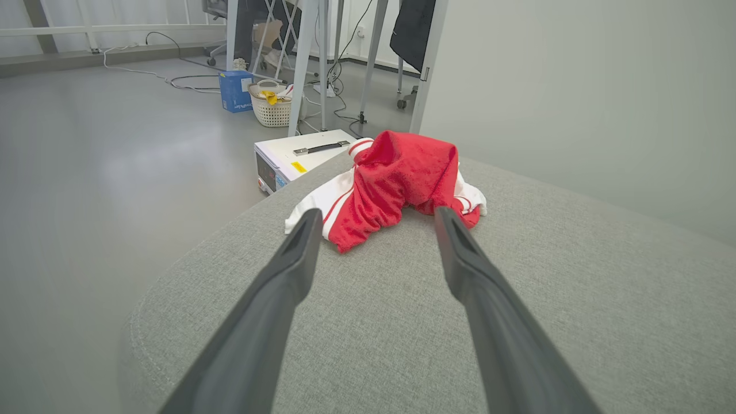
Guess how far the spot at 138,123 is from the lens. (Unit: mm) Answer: 1239 mm
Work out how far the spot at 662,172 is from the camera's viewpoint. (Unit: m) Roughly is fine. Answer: 0.51 m
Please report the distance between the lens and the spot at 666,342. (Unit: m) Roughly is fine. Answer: 0.21 m
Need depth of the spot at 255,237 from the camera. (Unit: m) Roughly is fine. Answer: 0.27 m
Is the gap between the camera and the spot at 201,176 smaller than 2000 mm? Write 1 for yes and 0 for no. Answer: 1
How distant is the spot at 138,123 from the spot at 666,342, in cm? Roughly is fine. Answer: 170 cm
